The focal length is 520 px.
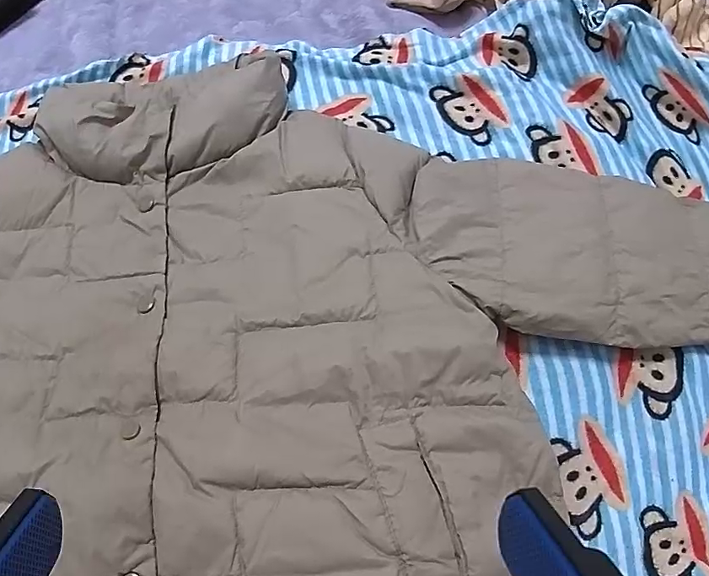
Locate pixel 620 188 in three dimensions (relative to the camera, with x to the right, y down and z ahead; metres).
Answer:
(0.251, -0.098, 0.436)

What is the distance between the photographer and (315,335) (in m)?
0.359

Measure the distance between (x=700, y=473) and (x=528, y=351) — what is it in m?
0.184

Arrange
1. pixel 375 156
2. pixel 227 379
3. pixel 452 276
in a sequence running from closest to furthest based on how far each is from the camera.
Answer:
pixel 227 379, pixel 452 276, pixel 375 156

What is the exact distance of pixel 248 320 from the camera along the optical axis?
14.50 inches

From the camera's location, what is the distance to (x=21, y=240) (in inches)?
15.51

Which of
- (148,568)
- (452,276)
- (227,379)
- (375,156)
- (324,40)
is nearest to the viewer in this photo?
(148,568)

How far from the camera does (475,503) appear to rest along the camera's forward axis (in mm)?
310

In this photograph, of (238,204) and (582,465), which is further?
(238,204)

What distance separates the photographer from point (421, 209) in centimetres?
41.3

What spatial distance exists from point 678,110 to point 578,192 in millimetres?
210

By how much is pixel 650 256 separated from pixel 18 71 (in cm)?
75.3

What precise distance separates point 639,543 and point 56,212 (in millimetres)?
562

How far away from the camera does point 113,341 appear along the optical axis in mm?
351

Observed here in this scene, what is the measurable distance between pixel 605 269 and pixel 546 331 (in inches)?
3.11

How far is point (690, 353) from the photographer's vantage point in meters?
0.374

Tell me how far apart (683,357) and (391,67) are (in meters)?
0.394

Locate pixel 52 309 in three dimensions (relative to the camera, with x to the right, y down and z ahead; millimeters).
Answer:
(-241, 13, 367)

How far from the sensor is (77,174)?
16.70 inches

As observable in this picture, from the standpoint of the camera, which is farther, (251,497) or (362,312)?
(362,312)

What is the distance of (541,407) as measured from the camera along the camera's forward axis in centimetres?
37.1

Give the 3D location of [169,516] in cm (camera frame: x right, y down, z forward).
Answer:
(-11.2, 14.1, 28.3)

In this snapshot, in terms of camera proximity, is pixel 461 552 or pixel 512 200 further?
pixel 512 200
